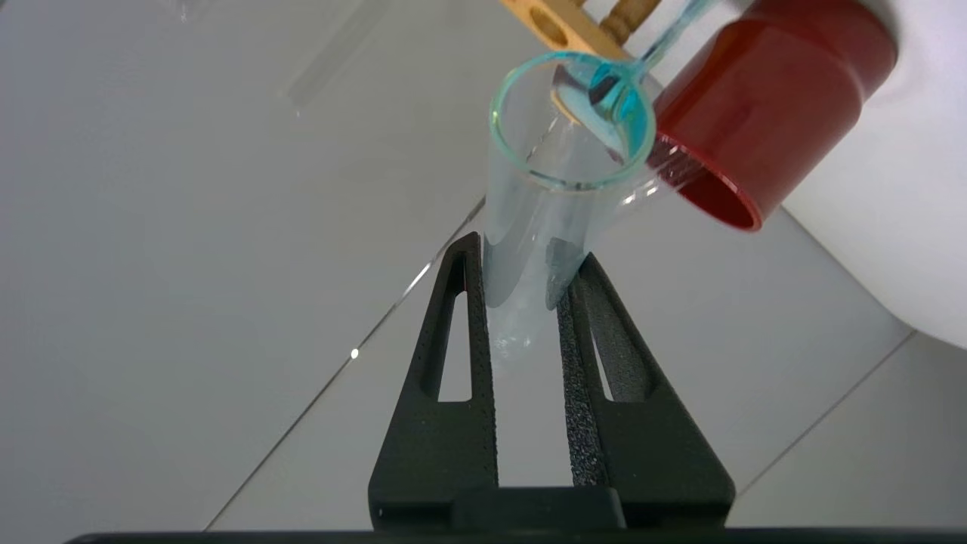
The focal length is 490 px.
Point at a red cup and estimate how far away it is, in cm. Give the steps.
Location: (760, 104)
Endpoints: (708, 41), (828, 150)
Size in the image = sqrt((828 - 708)**2 + (150 - 41)**2) = 162 px
Actual size ~ 7.3 cm
Distance = focal length * actual size / size in the image = 490 * 7.3 / 162 = 22.1 cm
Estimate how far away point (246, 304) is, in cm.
46.5
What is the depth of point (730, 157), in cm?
20.7
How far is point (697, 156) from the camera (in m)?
0.210
